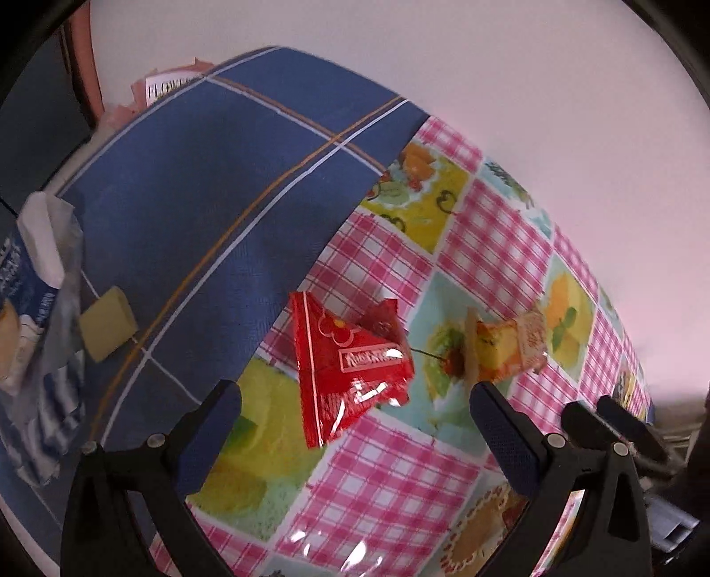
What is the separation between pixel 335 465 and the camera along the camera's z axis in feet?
0.495

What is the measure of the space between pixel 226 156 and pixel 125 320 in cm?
14.7

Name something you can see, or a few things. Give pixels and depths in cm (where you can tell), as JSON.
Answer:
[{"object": "opened blue-and-white bag", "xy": [36, 311]}, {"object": "orange snack packet", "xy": [510, 351], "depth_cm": 16.8}, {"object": "small pale block", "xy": [107, 329]}, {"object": "blue cloth", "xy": [213, 195], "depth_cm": 17.0}, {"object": "red snack packet", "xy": [351, 364], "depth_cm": 12.0}, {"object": "table", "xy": [400, 497], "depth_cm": 15.6}]

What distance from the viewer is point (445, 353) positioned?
0.192 metres

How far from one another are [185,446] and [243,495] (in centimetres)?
10.5

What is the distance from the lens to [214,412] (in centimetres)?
8.0

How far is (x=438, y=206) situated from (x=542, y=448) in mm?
214

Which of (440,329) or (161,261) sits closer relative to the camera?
(161,261)

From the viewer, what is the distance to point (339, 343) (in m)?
0.121

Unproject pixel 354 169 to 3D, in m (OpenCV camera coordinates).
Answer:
(0.001, -0.113, 0.211)

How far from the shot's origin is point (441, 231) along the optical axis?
0.221 m

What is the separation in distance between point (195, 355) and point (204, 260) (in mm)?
61

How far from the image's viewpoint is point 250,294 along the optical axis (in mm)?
163

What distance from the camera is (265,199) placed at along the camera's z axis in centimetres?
18.1

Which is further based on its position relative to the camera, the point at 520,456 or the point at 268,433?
the point at 268,433

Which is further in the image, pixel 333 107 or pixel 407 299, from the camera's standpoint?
pixel 333 107

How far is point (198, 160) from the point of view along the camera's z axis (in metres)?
0.173

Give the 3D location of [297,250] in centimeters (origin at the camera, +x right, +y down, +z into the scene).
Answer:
(-3.8, -3.6, 17.9)
